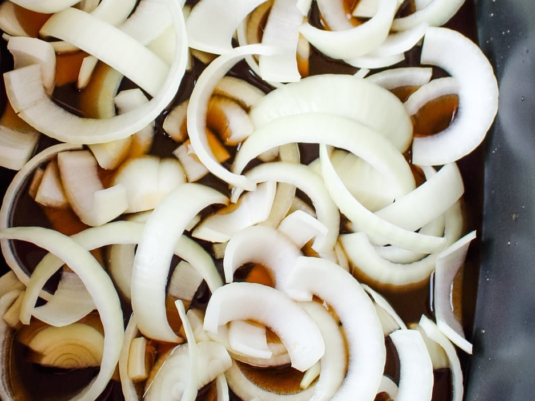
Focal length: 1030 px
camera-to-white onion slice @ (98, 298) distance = 41 cm
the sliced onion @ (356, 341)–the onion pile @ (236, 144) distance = 10 cm
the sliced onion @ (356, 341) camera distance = 41 cm
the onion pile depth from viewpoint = 44 cm
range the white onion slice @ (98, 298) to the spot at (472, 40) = 20 cm
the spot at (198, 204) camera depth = 42 cm
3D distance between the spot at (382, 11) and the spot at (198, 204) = 11 cm
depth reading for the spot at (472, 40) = 46 cm
